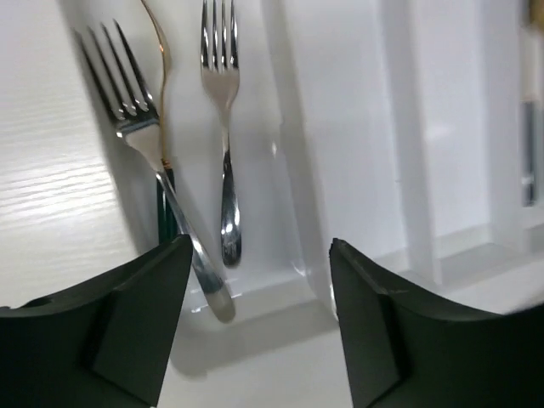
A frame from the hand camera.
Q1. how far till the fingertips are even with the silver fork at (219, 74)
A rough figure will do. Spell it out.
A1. Eleven centimetres

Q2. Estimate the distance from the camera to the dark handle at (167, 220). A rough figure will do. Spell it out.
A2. Twenty centimetres

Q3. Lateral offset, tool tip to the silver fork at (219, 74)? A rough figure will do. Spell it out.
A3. Left by three centimetres

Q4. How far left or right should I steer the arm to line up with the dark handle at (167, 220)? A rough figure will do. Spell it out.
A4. Left by six centimetres

